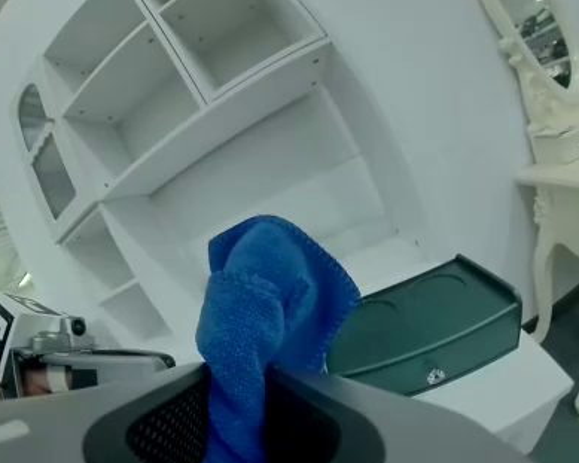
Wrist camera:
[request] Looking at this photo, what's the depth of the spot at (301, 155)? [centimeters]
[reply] 69.7 centimeters
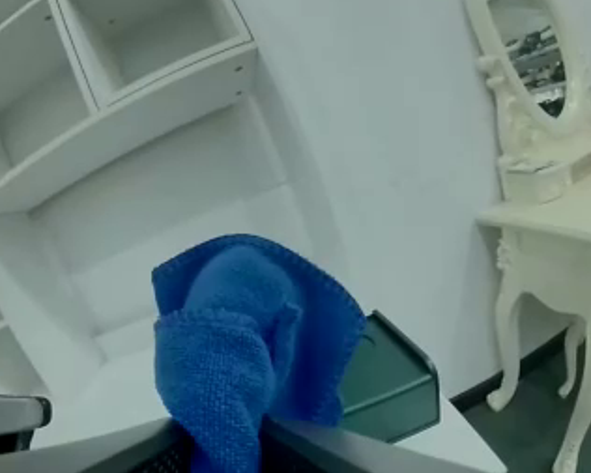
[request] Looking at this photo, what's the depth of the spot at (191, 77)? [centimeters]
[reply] 44.0 centimeters
